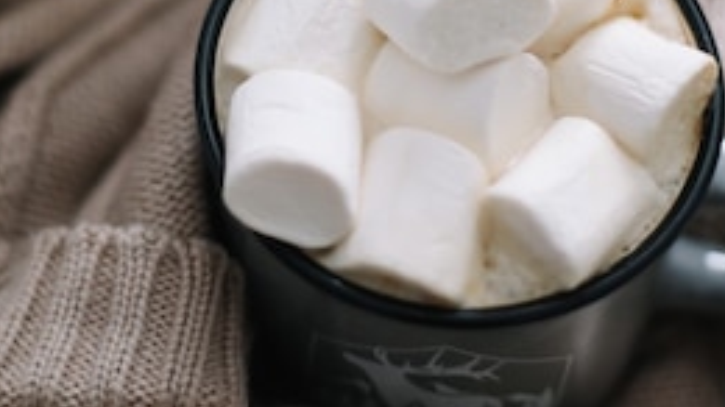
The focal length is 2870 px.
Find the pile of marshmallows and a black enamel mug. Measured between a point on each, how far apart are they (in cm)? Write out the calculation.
Pile of marshmallows: pixel (458, 93), depth ≈ 47.7 cm
Black enamel mug: pixel (536, 338), depth ≈ 48.4 cm
Offset in the image plane ≈ 4.4 cm
Depth offset = 48.4 − 47.7 = 0.7 cm
Distance = √(offset in the image plane² + depth offset²) = √(4.4² + 0.7²) = 4.5 cm
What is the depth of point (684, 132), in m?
0.485
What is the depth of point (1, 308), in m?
0.524
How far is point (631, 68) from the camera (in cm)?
47.8
